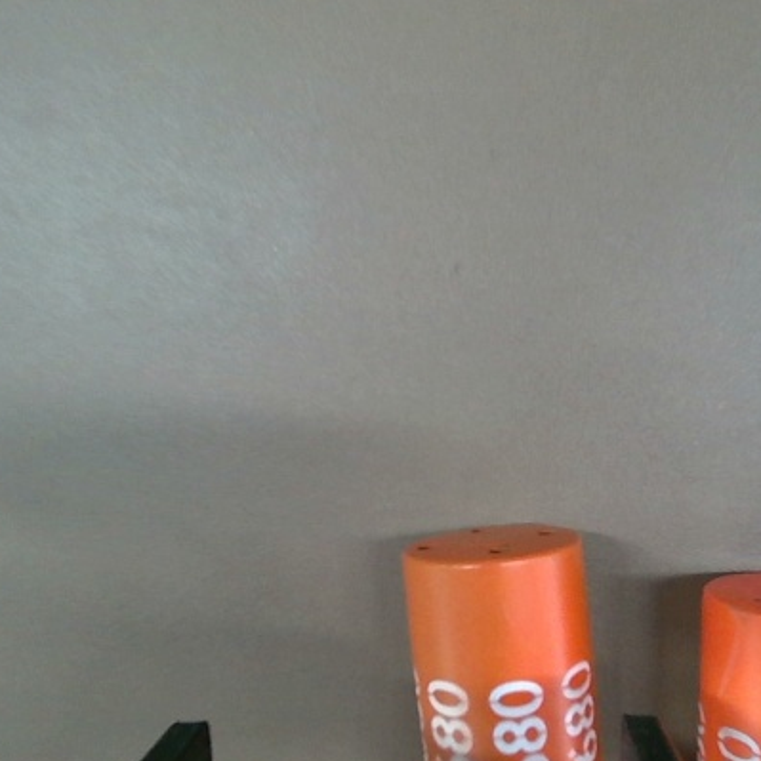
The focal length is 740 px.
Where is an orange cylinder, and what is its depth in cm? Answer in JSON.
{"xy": [500, 622], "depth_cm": 17.1}
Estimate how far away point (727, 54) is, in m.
0.187
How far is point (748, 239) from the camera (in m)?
0.191
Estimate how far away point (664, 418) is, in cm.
19.8
